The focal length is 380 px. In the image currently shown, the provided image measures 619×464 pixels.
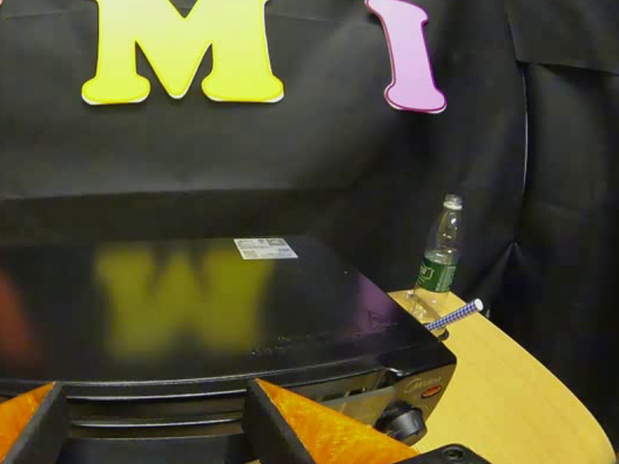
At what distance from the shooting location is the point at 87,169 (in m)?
0.476

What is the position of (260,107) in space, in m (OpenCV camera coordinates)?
(-0.067, -0.227, 0.575)

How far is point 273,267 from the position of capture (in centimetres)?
25.8

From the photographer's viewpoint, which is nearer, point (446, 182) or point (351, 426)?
point (351, 426)

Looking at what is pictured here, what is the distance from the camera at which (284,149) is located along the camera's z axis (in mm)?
608

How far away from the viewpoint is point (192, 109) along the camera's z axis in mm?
528

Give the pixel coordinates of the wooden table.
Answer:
(518,414)

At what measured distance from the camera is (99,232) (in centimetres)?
50.6

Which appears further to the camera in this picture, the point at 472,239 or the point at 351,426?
the point at 472,239

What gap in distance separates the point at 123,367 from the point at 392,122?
2.220 feet

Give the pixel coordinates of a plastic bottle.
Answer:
(441, 251)

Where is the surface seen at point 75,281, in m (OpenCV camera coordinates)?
(-0.141, 0.035, 0.195)

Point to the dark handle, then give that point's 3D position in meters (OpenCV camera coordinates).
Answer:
[148, 455], at (-0.056, 0.105, 0.118)

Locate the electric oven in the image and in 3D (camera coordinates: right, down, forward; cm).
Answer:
(166, 331), at (-6.7, 5.6, 16.6)

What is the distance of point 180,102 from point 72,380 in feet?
1.660

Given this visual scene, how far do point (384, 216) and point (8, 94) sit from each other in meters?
0.699

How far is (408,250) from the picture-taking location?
780mm

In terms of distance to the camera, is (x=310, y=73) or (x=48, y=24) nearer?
(x=48, y=24)

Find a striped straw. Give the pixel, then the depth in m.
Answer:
(456, 315), 0.380 m

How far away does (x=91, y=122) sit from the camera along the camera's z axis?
0.463 m

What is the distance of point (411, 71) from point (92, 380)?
0.767m

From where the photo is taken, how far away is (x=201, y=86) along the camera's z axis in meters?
0.527
